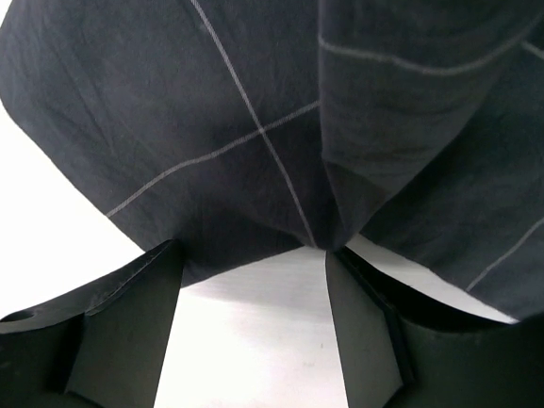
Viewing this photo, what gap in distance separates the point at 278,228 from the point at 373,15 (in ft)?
0.24

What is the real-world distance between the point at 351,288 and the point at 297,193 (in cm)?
3.6

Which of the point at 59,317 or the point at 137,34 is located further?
the point at 137,34

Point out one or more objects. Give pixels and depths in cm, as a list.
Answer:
- mat (253, 116): 11.4 cm

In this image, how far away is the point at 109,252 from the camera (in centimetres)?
17.0

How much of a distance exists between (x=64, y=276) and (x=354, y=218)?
0.496 feet

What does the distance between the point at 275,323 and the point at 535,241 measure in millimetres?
113

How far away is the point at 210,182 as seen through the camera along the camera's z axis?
0.13m

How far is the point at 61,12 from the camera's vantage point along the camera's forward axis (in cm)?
10.8

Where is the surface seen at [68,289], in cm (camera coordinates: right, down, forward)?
(-10.8, 4.5, 19.1)

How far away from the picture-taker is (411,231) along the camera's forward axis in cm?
13.1

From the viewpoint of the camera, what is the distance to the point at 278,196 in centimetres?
12.5

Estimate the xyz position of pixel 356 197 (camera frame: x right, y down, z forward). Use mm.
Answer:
(27, -2, 119)

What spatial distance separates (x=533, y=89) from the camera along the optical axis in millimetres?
100

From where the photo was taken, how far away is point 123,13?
0.346 feet

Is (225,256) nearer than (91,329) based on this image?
No

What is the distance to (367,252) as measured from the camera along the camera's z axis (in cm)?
14.4

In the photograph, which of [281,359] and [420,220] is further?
[281,359]
